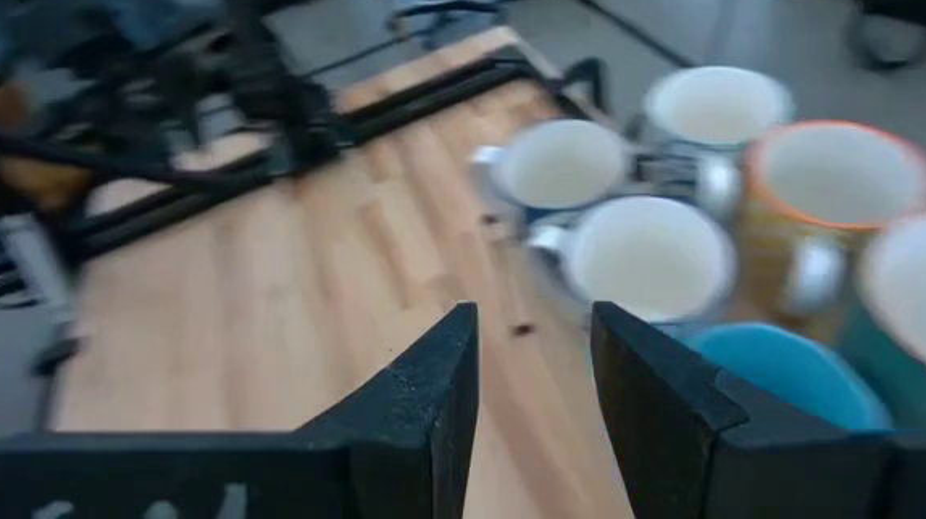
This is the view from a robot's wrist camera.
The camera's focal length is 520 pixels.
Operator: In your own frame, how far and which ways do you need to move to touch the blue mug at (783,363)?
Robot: Right: 4.9 in; down: 3.3 in; forward: 4.1 in.
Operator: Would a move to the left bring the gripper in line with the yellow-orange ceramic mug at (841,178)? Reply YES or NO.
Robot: NO.
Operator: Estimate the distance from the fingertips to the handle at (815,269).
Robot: 8.5 in.
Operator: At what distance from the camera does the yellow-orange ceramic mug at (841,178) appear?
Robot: 11.0 in.
